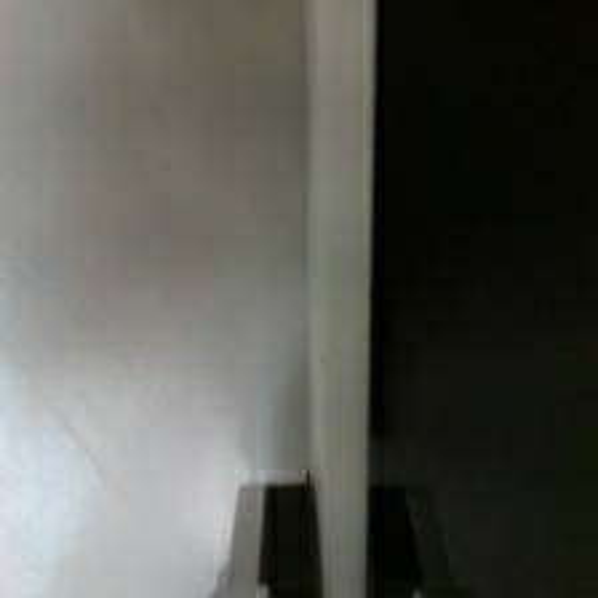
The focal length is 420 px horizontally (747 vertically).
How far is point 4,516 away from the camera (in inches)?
3.43
